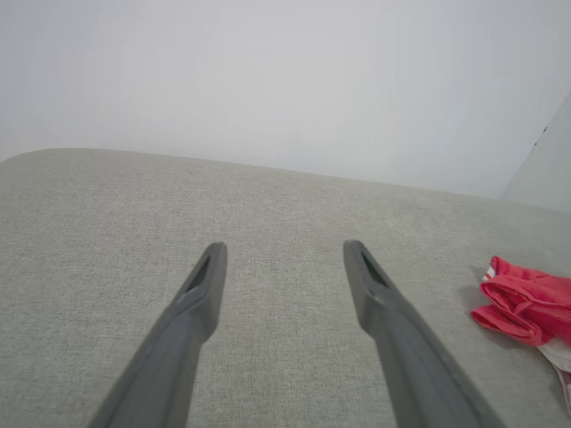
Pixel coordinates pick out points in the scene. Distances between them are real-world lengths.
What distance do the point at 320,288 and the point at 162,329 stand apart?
20.5 centimetres

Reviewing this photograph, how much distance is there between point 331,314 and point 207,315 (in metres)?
0.179

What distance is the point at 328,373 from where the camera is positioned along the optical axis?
0.207m

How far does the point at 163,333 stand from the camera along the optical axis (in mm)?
70

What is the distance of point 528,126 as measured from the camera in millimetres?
658

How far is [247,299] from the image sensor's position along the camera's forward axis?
9.55 inches

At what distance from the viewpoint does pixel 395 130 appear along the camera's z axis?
0.638 metres

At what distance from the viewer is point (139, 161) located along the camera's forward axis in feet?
1.402

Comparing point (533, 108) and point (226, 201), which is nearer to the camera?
point (226, 201)

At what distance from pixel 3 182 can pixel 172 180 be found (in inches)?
7.62

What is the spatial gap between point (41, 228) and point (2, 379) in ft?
0.491

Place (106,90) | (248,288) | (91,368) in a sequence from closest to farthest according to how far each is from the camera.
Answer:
(91,368)
(248,288)
(106,90)

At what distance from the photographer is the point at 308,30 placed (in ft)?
1.650

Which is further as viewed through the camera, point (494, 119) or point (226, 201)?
point (494, 119)

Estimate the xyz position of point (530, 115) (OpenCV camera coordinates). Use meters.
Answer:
(0.556, -0.225, 0.641)

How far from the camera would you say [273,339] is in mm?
219

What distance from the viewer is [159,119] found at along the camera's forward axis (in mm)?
578

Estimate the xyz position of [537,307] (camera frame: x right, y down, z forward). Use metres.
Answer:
(0.208, 0.078, 0.237)

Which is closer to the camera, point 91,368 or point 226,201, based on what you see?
point 91,368

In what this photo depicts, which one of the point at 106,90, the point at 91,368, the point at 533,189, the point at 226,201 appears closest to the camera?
the point at 91,368

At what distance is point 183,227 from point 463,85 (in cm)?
62.1

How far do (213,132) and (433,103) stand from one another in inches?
18.36

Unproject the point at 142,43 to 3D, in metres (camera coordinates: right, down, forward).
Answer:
(-0.251, -0.299, 0.499)
